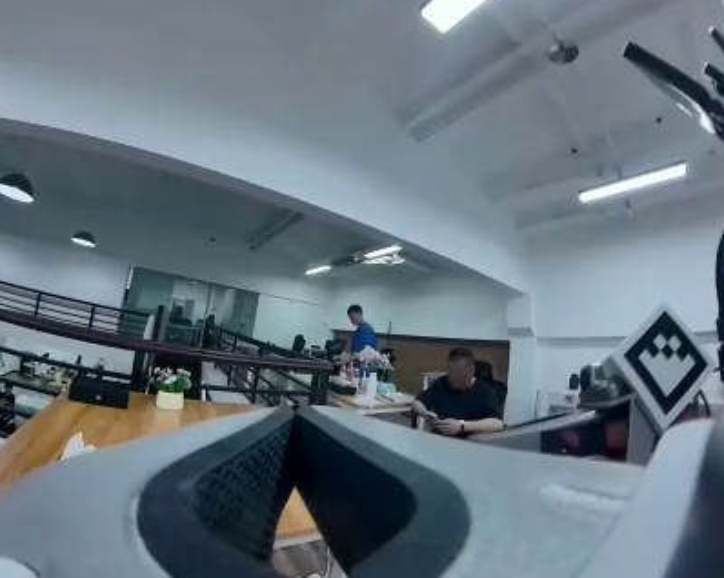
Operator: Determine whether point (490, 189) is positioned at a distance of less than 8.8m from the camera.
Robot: Yes
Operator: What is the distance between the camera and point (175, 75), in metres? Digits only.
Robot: 1.4
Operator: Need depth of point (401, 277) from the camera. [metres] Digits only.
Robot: 6.6
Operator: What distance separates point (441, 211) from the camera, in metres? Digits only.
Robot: 3.1
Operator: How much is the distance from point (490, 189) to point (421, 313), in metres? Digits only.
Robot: 3.0
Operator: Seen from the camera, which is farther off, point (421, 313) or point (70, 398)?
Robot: point (421, 313)
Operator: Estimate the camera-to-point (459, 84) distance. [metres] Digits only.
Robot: 2.4
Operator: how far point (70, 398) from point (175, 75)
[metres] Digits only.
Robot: 2.2
